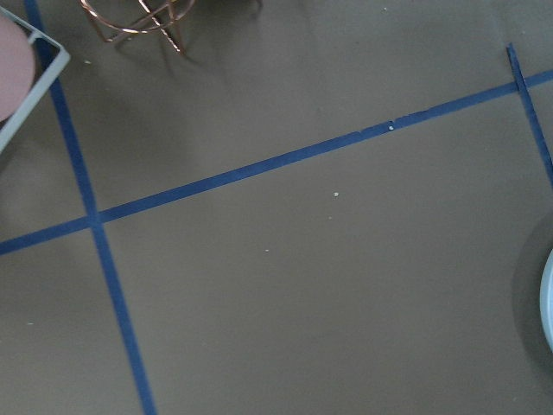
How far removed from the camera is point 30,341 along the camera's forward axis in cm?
31.0

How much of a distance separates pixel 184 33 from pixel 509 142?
310 mm

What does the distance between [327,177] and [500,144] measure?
0.17 m

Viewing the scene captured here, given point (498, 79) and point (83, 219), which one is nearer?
point (83, 219)

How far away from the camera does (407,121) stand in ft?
1.19

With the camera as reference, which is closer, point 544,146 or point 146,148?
point 146,148

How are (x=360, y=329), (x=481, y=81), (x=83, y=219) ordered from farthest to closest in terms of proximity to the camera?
(x=481, y=81) > (x=360, y=329) > (x=83, y=219)

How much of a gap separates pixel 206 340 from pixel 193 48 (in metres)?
0.24

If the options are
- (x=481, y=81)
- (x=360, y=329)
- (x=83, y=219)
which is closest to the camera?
(x=83, y=219)

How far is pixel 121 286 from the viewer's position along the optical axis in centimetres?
32.2

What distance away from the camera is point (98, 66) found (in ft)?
1.08

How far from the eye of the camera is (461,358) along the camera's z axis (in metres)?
0.36

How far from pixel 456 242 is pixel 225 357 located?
22.6 centimetres

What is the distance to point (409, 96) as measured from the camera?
0.36 metres

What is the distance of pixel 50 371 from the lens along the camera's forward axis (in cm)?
31.1

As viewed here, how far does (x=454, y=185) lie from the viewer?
1.195 ft

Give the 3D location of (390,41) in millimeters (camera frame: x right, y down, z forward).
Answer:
(104, -152, 363)

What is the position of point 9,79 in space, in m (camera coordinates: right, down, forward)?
(-0.163, -0.080, 0.244)

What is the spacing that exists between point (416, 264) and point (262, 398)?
0.17 meters

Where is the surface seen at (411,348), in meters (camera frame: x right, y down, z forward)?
(0.118, 0.122, 0.350)

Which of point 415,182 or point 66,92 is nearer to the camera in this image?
point 66,92

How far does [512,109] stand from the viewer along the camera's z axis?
0.38 m

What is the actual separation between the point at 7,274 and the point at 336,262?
0.864ft
